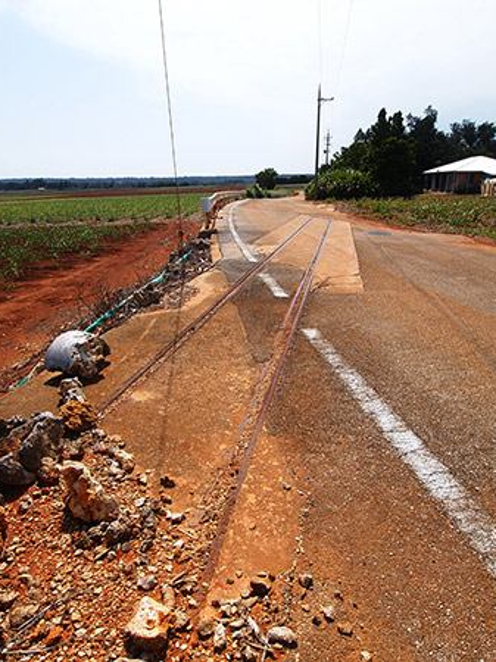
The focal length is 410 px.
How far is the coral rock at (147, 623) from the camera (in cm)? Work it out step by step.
Edge pixels: (163, 604), (138, 648)
Real span ≈ 24.6 cm
Span in pixels = sqrt((163 - 138)^2 + (648 - 604)^2) = 51 px
Depth = focal length * real span / span in pixels = 410 * 24.6 / 51 = 197.8 cm
